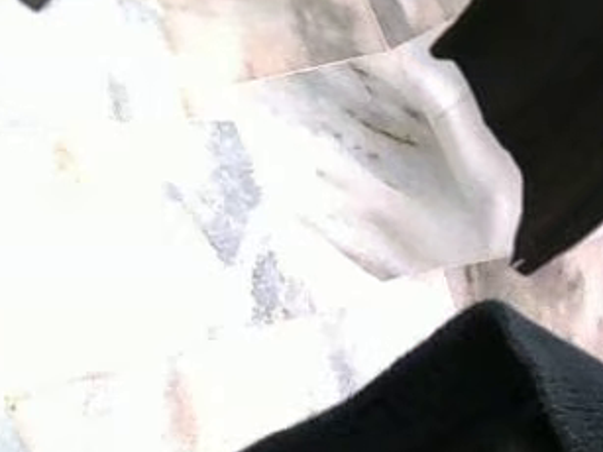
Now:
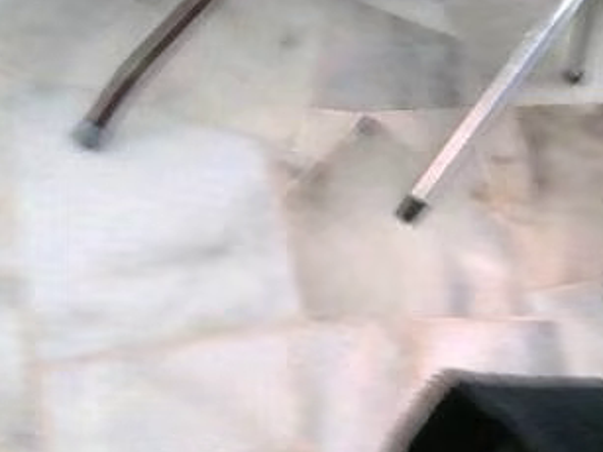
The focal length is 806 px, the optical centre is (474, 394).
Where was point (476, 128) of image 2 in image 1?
out of view
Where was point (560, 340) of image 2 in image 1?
[245, 143]
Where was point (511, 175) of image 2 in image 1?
out of view
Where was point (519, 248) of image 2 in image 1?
[184, 40]
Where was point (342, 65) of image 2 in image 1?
out of view
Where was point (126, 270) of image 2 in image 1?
out of view
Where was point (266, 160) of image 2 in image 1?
out of view
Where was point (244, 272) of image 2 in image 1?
out of view
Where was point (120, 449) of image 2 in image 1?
out of view
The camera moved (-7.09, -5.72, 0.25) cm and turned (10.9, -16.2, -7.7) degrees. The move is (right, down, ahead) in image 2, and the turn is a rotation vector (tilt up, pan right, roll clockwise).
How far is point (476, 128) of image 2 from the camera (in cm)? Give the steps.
Same point in image 1: out of view, so can't triangulate
Estimated depth ≈ 96.4 cm
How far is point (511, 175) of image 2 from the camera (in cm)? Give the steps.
Same point in image 1: out of view, so can't triangulate
Estimated depth ≈ 111.9 cm
